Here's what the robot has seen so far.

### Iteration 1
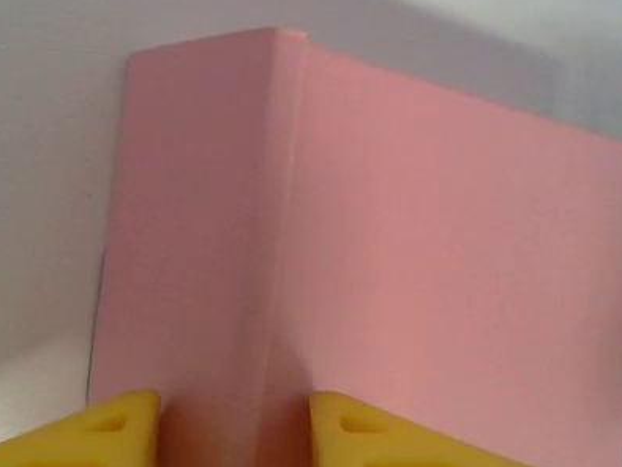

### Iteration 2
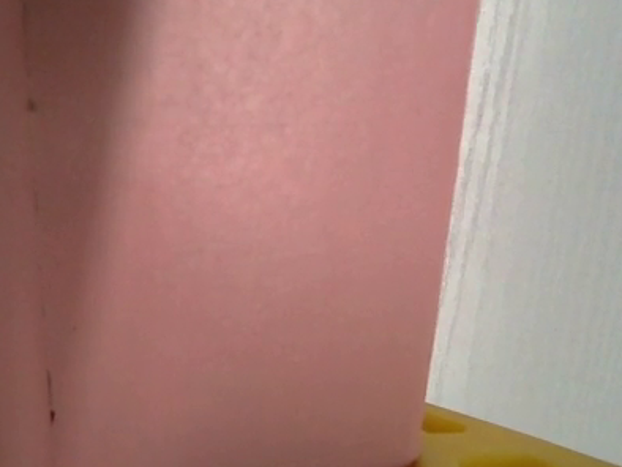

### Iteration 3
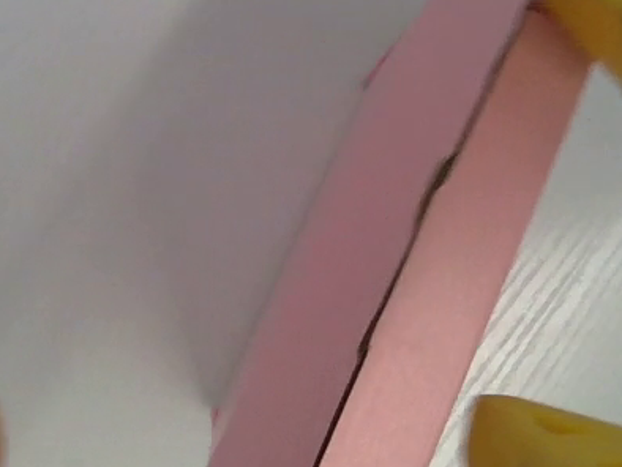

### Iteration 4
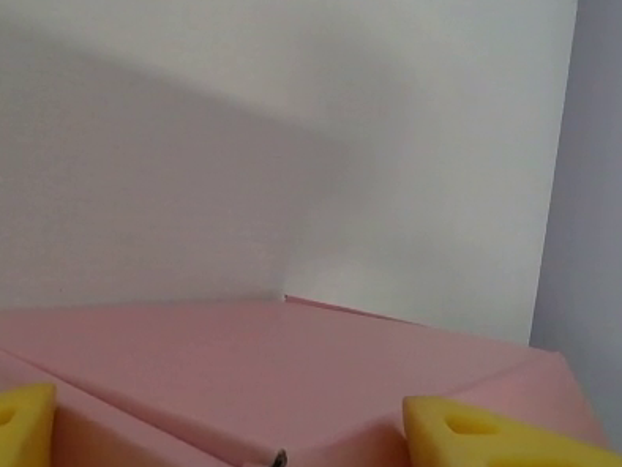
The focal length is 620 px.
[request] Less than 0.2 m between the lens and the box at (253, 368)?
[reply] yes
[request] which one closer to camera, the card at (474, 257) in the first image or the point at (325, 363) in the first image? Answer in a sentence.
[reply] Of the point at (325, 363) in the first image and the card at (474, 257) in the first image, the one nearer the lens is the point at (325, 363) in the first image.
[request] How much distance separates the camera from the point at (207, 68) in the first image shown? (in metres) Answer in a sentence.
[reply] The range from the camera to the point at (207, 68) in the first image shown is 0.092 m.
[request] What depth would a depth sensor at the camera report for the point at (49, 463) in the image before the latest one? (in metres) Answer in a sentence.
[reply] Seen from the camera, the point at (49, 463) in the image before the latest one lies at a depth of 0.237 m.
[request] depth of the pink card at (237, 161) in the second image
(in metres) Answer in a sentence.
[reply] The distance from the camera to the pink card at (237, 161) in the second image comes out to 0.059 m.
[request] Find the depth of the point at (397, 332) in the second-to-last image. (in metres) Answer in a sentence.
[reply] The point at (397, 332) in the second-to-last image has a depth from the camera of 0.150 m.
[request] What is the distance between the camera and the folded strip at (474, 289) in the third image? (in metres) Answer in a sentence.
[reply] The z-distance from the camera to the folded strip at (474, 289) in the third image is 0.154 m.
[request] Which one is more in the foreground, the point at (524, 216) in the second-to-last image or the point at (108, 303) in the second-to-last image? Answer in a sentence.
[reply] Between the point at (524, 216) in the second-to-last image and the point at (108, 303) in the second-to-last image, the one closer to the camera is the point at (524, 216) in the second-to-last image.
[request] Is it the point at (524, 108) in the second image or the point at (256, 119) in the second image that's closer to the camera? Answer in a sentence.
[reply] The nearer to the camera, of the point at (524, 108) in the second image and the point at (256, 119) in the second image, is the point at (256, 119) in the second image.
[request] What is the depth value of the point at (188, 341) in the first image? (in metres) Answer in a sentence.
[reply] As far as I can tell, the point at (188, 341) in the first image is 0.092 m from the camera.
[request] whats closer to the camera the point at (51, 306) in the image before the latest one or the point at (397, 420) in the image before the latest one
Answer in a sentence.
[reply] Of the point at (51, 306) in the image before the latest one and the point at (397, 420) in the image before the latest one, the camera is closer to the point at (397, 420) in the image before the latest one.
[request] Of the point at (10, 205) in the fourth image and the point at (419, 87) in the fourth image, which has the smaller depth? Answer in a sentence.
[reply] For the point at (10, 205) in the fourth image versus the point at (419, 87) in the fourth image, closer to the camera is the point at (10, 205) in the fourth image.
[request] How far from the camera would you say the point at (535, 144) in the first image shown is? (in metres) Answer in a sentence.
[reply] In camera coordinates, the point at (535, 144) in the first image shown has a depth of 0.143 m.
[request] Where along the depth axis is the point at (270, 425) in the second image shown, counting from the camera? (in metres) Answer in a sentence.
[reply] The estimated depth of the point at (270, 425) in the second image shown from the camera is 0.068 m.
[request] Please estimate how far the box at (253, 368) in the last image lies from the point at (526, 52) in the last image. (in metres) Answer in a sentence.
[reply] The 3D distance between the box at (253, 368) in the last image and the point at (526, 52) in the last image comes to 0.481 m.
